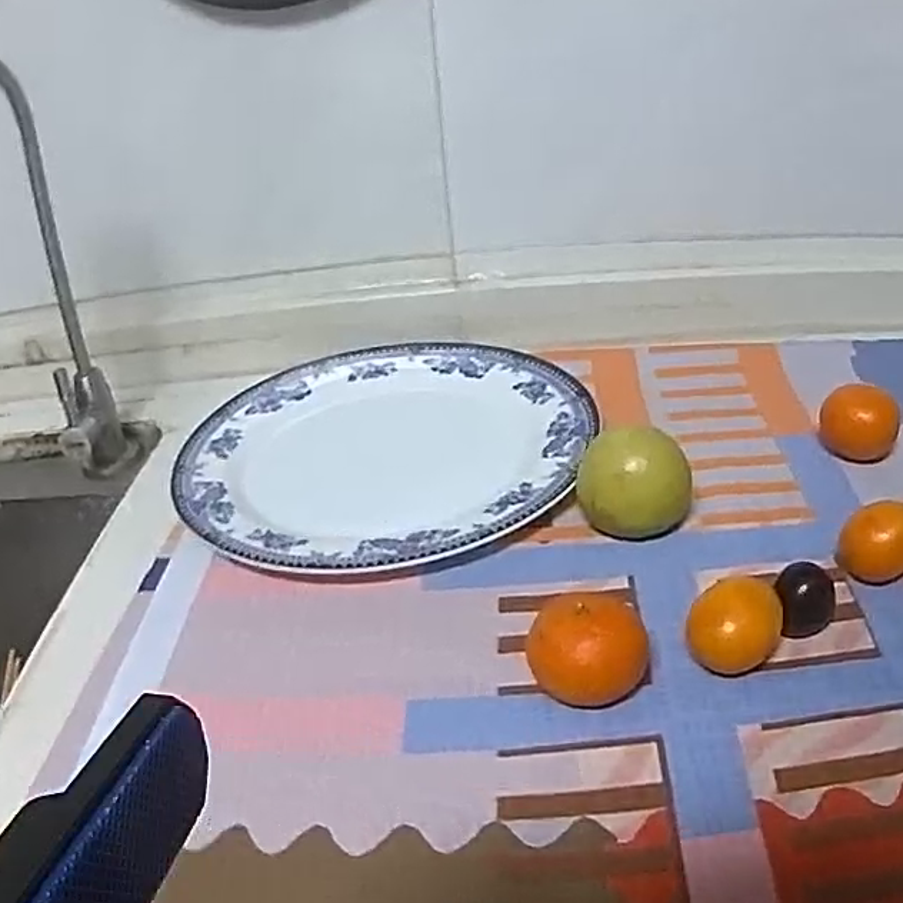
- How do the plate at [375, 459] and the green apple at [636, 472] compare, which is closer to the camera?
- the green apple
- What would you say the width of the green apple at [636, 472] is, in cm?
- 4.8 cm
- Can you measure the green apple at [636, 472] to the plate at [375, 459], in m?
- 0.150 m
